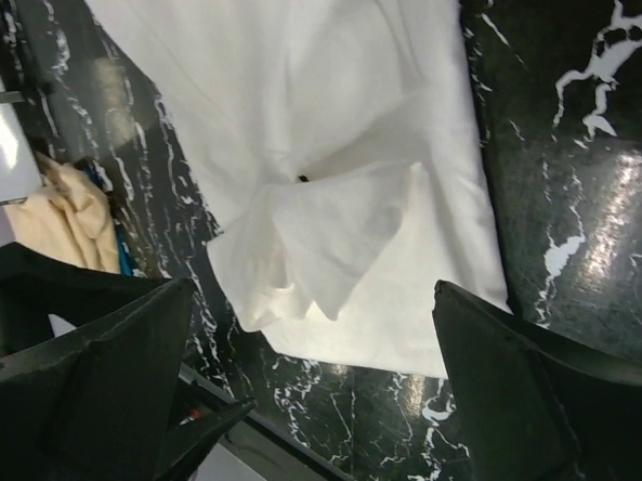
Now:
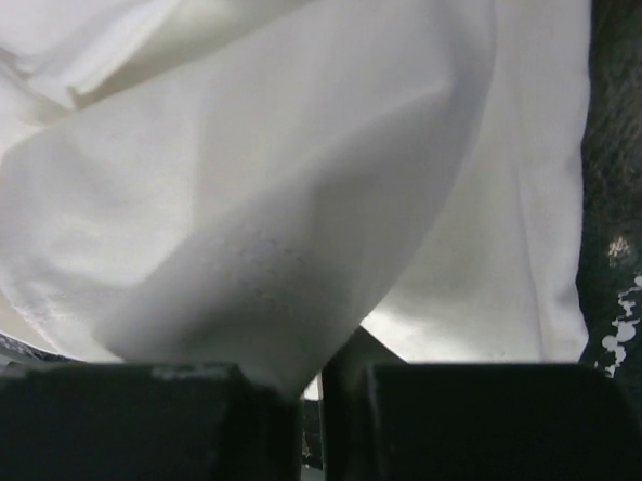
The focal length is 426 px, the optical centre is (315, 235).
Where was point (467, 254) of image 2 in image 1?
[450, 259]
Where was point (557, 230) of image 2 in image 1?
[489, 252]
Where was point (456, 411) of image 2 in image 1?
on the gripper
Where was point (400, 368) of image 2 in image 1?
on the gripper
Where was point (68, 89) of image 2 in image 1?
[300, 164]
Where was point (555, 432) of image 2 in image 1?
on the gripper
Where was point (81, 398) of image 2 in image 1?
on the gripper
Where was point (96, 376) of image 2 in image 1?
on the gripper
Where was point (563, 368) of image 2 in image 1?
on the gripper
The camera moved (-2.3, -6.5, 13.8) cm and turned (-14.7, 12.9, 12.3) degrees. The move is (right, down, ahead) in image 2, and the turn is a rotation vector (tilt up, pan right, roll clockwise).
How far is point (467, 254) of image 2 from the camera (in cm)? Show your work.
Same point in image 1: (450, 259)
Lens distortion: small
Without the rotation = (450, 259) rotated by (14.7, -12.9, -12.3) degrees = (342, 131)
Shift in x = 342 - 467 = -125 px
Pixels from centre = 342 - 315 = 27 px
Depth = (focal length * move right - pixels from centre * move ahead) / shift = (426 * (-2.3) - 27 * 13.8) / (-125) = (-979.8 - 372.6) / (-125) = -1352.4 / (-125) = 10.8 cm
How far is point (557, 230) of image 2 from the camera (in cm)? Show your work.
Same point in image 1: (489, 252)
Lens distortion: small
Without the rotation = (489, 252) rotated by (14.7, -12.9, -12.3) degrees = (377, 117)
Shift in x = 377 - 557 = -180 px
Pixels from centre = 377 - 315 = 62 px
Depth = (focal length * move right - pixels from centre * move ahead) / shift = (426 * (-2.3) - 62 * 13.8) / (-180) = (-979.8 - 855.6) / (-180) = -1835.4 / (-180) = 10.2 cm
